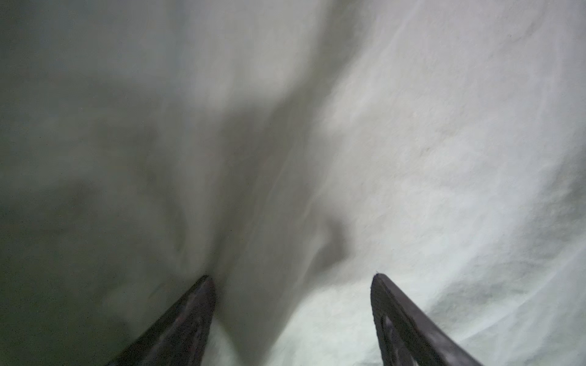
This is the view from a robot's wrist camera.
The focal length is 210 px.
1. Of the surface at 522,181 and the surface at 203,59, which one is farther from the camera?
surface at 522,181
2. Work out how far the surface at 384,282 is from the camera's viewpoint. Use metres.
0.083
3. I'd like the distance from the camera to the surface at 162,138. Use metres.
0.083
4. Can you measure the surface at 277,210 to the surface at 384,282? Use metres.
0.053
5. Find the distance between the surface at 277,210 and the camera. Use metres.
0.096
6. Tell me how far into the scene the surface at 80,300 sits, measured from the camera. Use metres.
0.082
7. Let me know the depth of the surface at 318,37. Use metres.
0.090
